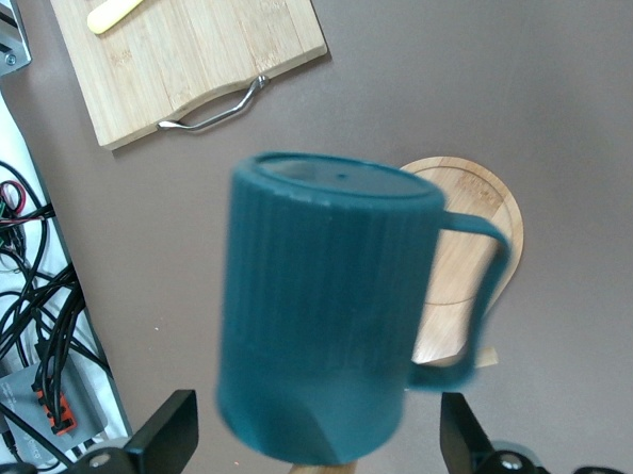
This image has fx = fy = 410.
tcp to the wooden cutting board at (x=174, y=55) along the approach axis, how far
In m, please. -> 0.244
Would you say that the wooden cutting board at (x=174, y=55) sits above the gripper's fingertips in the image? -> Yes.
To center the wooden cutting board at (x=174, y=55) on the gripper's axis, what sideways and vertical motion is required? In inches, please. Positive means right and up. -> (-5.9, 9.3)
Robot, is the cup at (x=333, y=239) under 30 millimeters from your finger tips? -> No.
